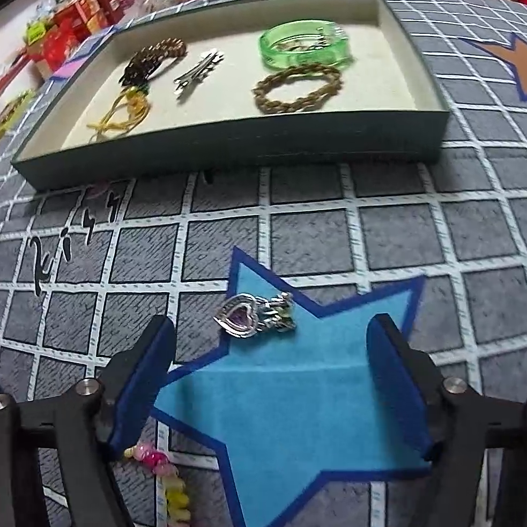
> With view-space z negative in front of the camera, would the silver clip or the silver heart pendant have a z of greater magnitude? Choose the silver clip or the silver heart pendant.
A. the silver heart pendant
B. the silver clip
B
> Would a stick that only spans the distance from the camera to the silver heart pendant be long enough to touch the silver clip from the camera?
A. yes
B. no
B
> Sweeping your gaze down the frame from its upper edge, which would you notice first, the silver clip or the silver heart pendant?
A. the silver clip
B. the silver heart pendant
A
